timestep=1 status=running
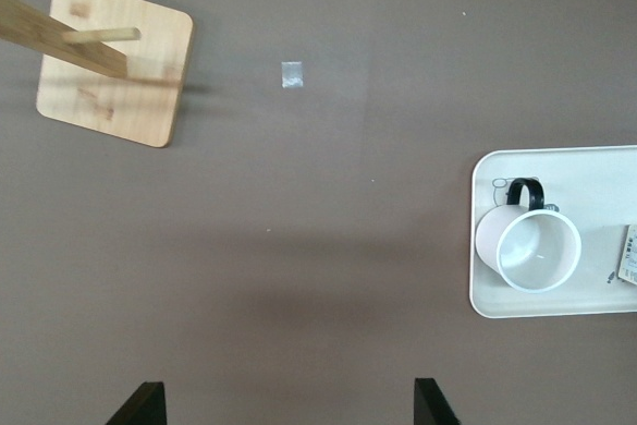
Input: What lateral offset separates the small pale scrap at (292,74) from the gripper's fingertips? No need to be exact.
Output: Something like 2 cm to the left.
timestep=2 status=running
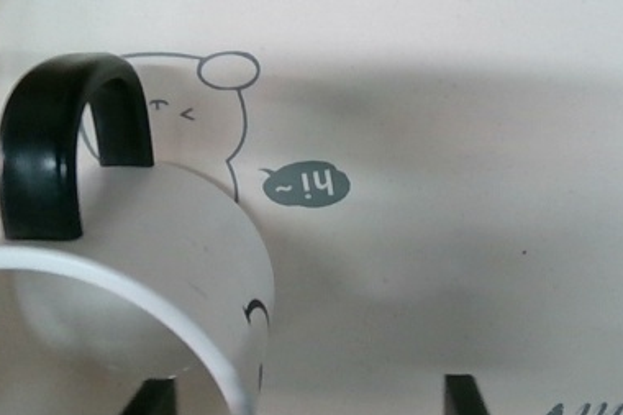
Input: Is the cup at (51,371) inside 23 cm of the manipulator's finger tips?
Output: yes
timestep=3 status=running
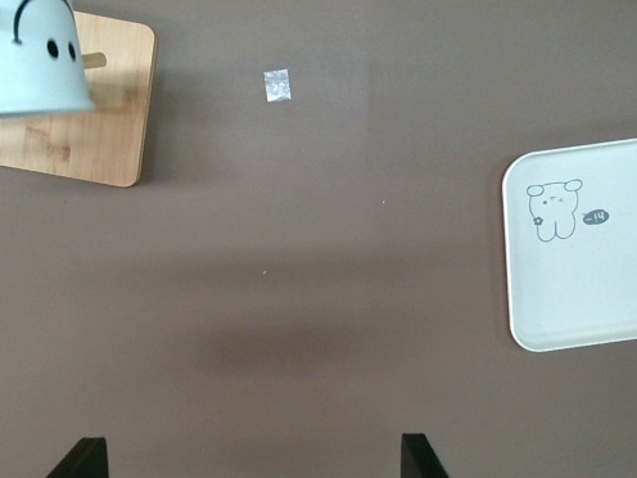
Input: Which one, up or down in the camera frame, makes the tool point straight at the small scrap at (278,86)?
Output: Up, in the image.
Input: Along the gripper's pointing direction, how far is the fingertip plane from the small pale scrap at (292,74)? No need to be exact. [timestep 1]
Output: Around 36 cm to go.
